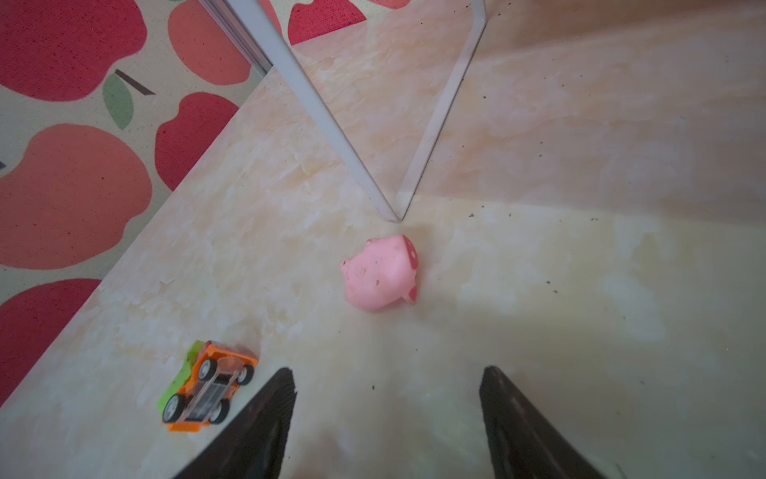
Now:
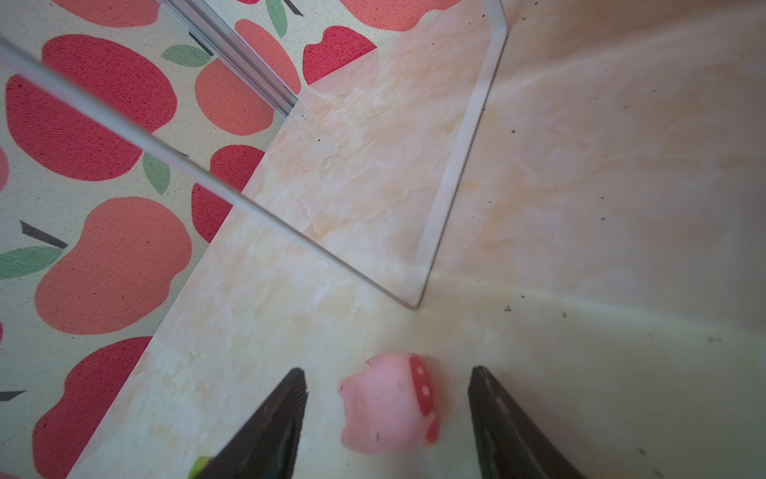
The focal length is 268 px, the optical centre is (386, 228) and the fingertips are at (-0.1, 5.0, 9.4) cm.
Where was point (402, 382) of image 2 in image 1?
[399, 245]
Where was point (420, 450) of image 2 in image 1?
[402, 309]
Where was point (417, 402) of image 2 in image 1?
[408, 258]
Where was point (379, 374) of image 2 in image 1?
[379, 246]
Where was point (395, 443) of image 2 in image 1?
[390, 287]
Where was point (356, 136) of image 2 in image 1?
[346, 94]
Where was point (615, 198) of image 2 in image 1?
[549, 142]
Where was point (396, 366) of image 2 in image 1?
[393, 238]
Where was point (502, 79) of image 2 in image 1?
[478, 58]
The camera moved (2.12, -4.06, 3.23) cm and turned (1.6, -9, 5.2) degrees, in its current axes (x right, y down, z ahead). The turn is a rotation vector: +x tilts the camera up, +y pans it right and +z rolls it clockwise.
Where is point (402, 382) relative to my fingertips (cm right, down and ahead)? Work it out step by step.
In image 1: (399, 245)
Lens distortion: small
Corrected for the turn = (399, 245) rotated by (-1.6, 9, -5.2) degrees = (444, 250)
Shift in y = 250 - 382 = -132 px
Pixels from centre = 250 - 228 = 22 px
Depth = (focal length * move down - pixels from centre * move ahead) / shift = (268 * (-4.06) - 22 * 3.23) / (-132) = (-1088.08 - 71.06) / (-132) = -1159.14 / (-132) = 8.8 cm
Right of the camera: about 0.5 cm
Down from the camera: about 4.7 cm
Offset = (right, down, depth) - fingertips = (0.5, 4.7, 8.8) - (-0.1, 5.0, 9.4) = (0.6, -0.3, -0.6) cm
Between the fingers? yes
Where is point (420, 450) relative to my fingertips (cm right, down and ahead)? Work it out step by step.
In image 1: (402, 309)
Lens distortion: small
Corrected for the turn = (402, 309) rotated by (-1.6, 9, -5.2) degrees = (453, 316)
Shift in y = 316 - 450 = -134 px
Pixels from centre = 316 - 228 = 88 px
Depth = (focal length * move down - pixels from centre * move ahead) / shift = (268 * (-4.06) - 88 * 3.23) / (-134) = (-1088.08 - 284.24) / (-134) = -1372.32 / (-134) = 10.2 cm
Right of the camera: about 1.3 cm
Down from the camera: about 8.0 cm
Offset = (right, down, depth) - fingertips = (1.3, 8.0, 10.2) - (-0.1, 5.0, 9.4) = (1.4, 3.0, 0.8) cm
Between the fingers? no
